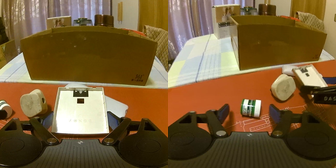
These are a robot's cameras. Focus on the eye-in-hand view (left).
nearer to lens (the white square tray-like cover at (80,111) / the open cardboard box at (88,56)): white square tray-like cover
nearer to lens (the spot at pixel (80,70) / the white rounded plug-like block at (33,105)): white rounded plug-like block at (33,105)
nearer to lens (the spot at pixel (39,69) / the spot at pixel (32,109)): spot at pixel (32,109)
nearer to lens (the spot at pixel (155,47) / the spot at pixel (81,14)): spot at pixel (155,47)
